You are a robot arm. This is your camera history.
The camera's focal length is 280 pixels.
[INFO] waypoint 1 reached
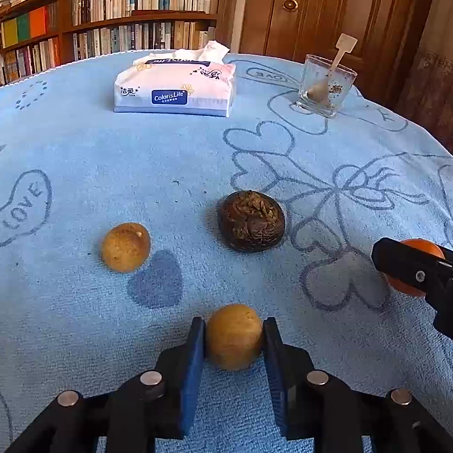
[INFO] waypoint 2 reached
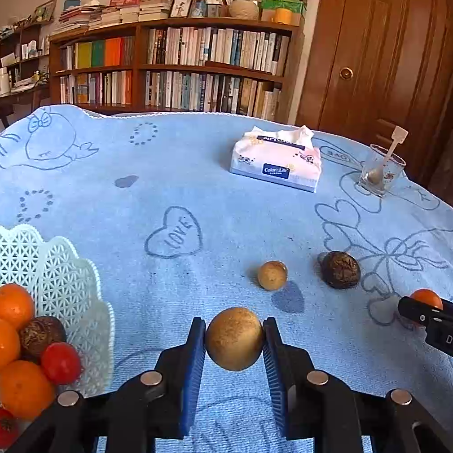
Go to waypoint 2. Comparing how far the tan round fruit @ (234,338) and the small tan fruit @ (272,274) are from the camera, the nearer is the tan round fruit.
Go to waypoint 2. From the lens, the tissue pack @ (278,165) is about 365 mm away.
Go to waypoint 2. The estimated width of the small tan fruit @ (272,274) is 27 mm.
